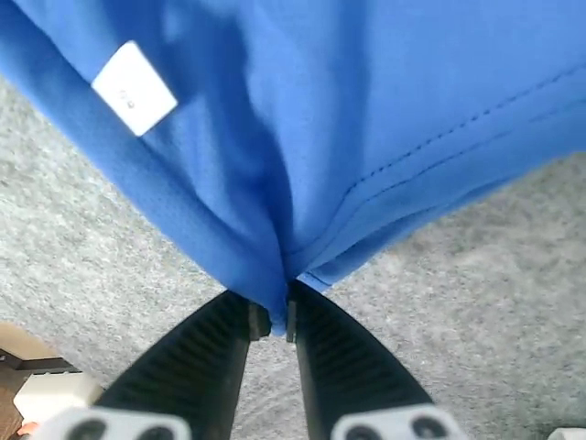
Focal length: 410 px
Query: How far away from the viewer does the surface at 455,221 sit?
(A) 36.2 cm
(B) 12.0 cm
(C) 20.8 cm
Result: (B)
Query: What's the depth of the blue shirt located at 366,110 in this frame?
(A) 10.0 cm
(B) 42.0 cm
(C) 16.2 cm
(D) 26.1 cm
Result: (A)
Query: What depth would a depth sensor at the camera report for the surface at 223,344?
(A) 15.5 cm
(B) 10.2 cm
Result: (B)
Query: Give me the depth of the surface at 480,108.
(A) 15.7 cm
(B) 25.9 cm
(C) 42.9 cm
(D) 9.4 cm
Result: (D)
Query: What's the spatial distance between the surface at 542,315 and the blue shirt located at 366,110?
(A) 3.2 cm
(B) 4.6 cm
(C) 6.5 cm
(D) 9.3 cm
Result: (D)
Query: In this photo, does the surface at 542,315 lie less than 7 cm from the point the shot was taken from?
(A) Yes
(B) No
Result: (B)
